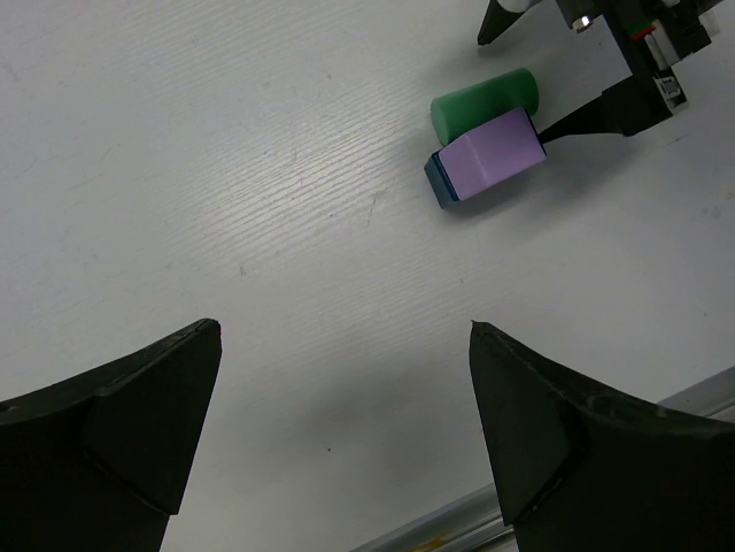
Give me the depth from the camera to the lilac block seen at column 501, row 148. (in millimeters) 226 mm
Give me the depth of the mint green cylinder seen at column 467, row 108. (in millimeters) 265 mm
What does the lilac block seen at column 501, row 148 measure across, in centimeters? 2.8 cm
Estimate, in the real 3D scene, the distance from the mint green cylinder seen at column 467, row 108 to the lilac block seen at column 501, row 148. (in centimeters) 5.3 cm
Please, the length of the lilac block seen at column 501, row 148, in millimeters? 48 mm
